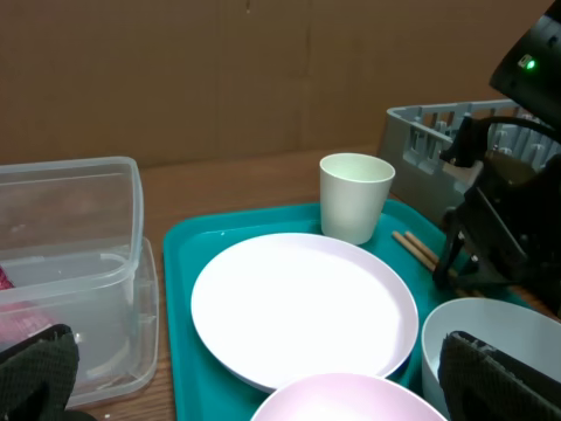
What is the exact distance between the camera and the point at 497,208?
0.938 feet

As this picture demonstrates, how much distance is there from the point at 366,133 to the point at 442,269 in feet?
1.361

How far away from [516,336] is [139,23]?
0.541m

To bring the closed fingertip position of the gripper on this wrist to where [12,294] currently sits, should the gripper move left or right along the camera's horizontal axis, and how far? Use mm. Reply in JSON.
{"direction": "left", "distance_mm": 138}

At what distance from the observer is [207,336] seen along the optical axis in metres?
0.289

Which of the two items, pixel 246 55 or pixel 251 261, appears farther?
pixel 246 55

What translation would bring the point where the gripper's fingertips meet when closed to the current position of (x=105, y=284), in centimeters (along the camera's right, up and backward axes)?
(-9.3, -0.8, -11.5)

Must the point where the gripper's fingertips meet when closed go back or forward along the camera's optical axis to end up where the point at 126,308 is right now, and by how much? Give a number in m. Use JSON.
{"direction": "forward", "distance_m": 0.134}

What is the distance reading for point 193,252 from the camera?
405 millimetres

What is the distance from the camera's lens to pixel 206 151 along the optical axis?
0.618 meters

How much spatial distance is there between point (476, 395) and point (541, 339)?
25.3 cm

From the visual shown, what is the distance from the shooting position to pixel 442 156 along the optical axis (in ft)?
1.175

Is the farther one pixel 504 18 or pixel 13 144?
pixel 504 18

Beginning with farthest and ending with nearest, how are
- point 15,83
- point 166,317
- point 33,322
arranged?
point 15,83 → point 166,317 → point 33,322

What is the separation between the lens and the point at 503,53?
2.428 feet

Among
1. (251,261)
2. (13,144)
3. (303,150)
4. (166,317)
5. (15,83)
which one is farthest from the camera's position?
(303,150)

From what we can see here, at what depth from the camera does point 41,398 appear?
79 mm

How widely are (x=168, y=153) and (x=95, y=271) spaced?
0.915ft

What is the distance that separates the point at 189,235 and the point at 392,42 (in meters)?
0.479

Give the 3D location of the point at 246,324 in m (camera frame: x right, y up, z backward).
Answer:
(-0.029, -0.095, -0.316)

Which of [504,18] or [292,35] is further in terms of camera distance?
[504,18]

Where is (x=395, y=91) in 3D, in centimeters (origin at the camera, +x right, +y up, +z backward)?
(20.7, 21.4, -69.6)

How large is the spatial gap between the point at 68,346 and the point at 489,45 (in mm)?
840

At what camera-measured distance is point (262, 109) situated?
61.8 centimetres

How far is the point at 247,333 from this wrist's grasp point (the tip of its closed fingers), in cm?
22.4

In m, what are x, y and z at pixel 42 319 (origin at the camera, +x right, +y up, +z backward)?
(-0.135, -0.062, -0.207)

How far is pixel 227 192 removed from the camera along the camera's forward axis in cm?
53.5
